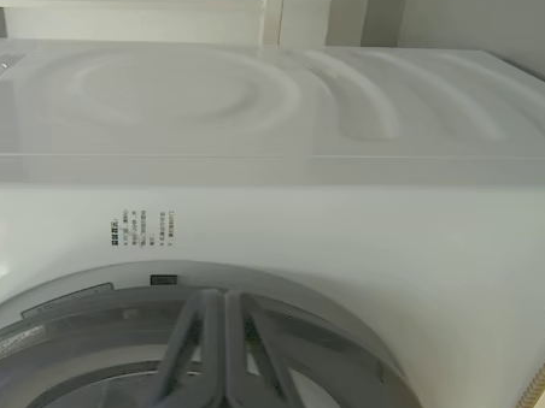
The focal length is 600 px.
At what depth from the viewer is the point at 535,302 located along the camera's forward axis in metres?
0.472

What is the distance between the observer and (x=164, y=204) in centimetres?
39.2

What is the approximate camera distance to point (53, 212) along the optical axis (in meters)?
0.386

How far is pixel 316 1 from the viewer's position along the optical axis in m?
1.233

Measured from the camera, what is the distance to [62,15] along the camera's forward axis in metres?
1.135

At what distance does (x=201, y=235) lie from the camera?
401 millimetres
